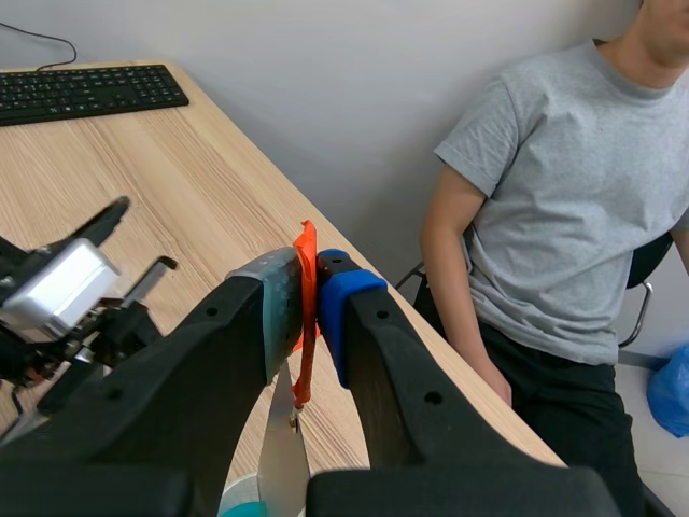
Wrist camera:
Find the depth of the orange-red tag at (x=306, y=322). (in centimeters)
12.5 cm
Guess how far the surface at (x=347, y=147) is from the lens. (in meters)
0.963 m
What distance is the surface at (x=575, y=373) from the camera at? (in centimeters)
77.7 cm
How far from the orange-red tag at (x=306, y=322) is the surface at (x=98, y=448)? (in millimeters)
74 mm
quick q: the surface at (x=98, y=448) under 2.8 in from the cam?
yes
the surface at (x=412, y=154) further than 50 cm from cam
yes
